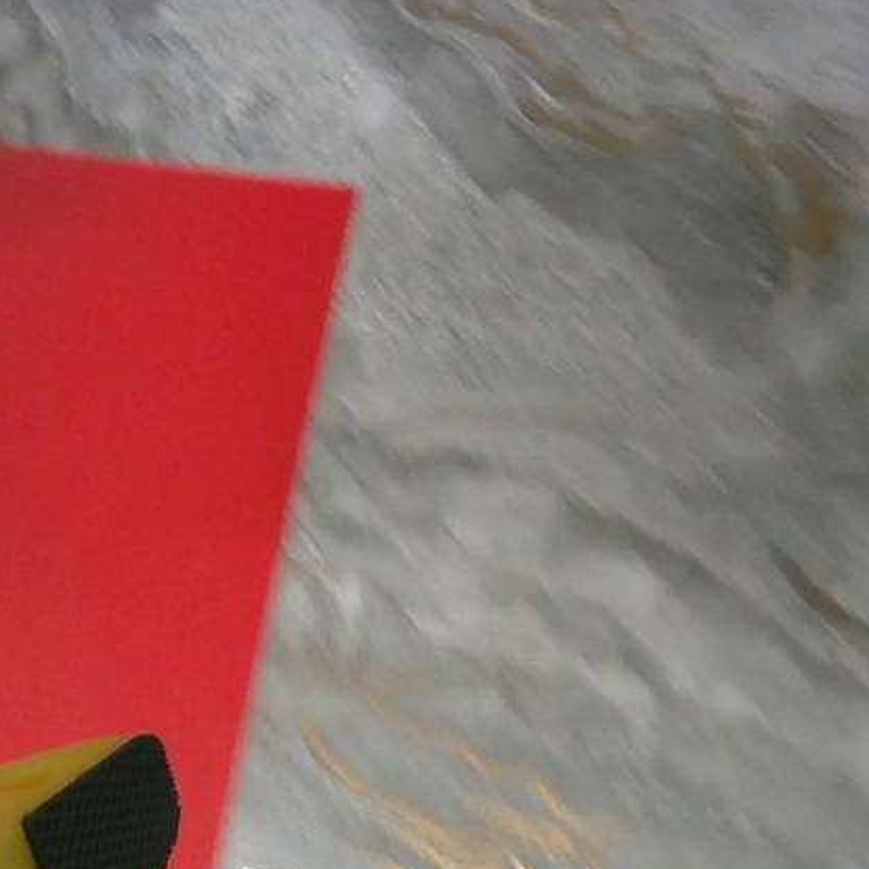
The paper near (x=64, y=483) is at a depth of 7.6 inches.
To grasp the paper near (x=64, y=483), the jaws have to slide left.
